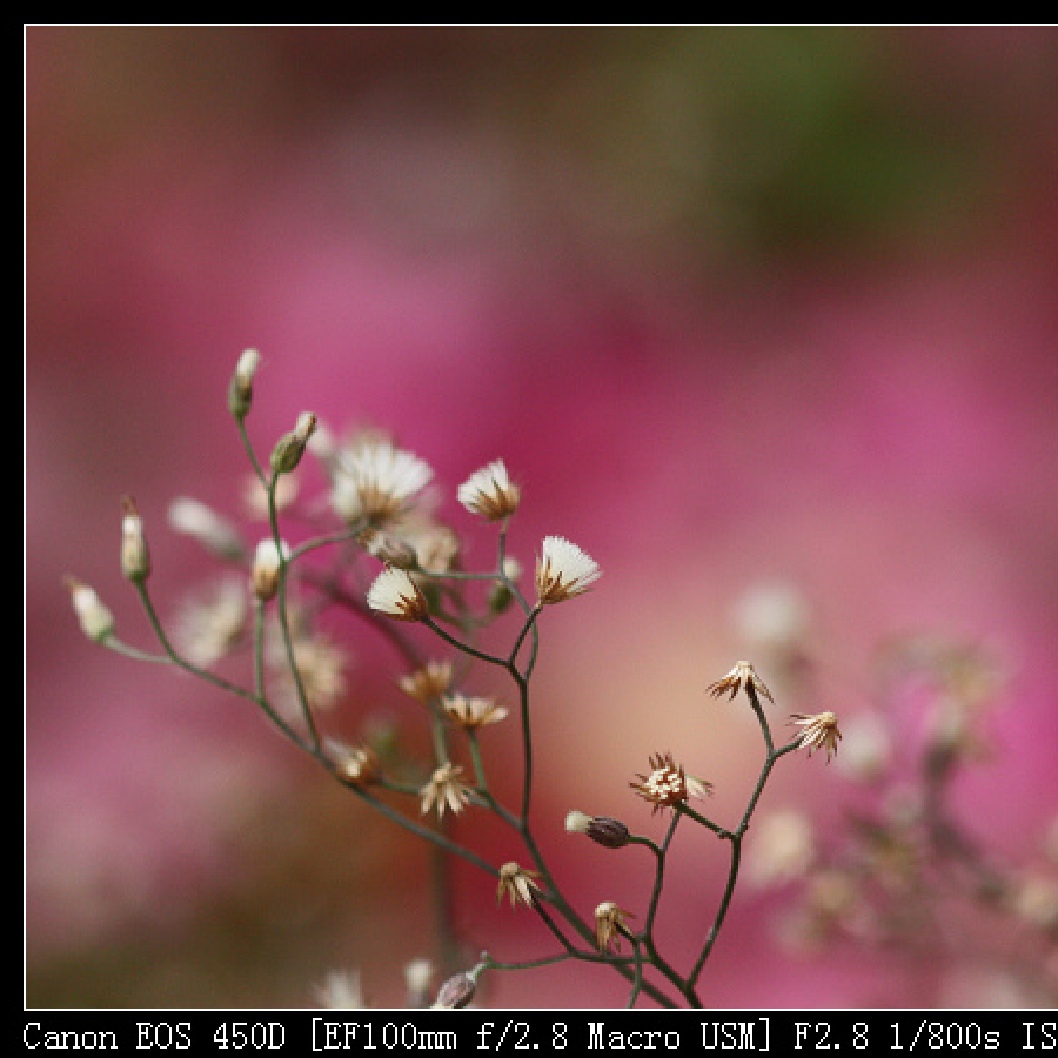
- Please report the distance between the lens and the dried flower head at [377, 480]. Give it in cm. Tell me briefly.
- The depth is 14.0 centimeters.
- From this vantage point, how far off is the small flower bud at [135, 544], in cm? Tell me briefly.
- Maybe 13.6 centimeters.
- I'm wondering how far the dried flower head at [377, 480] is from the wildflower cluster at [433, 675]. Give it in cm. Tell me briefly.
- Close to 1.7 centimeters.
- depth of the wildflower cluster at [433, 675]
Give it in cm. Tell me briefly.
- The depth is 13.9 centimeters.
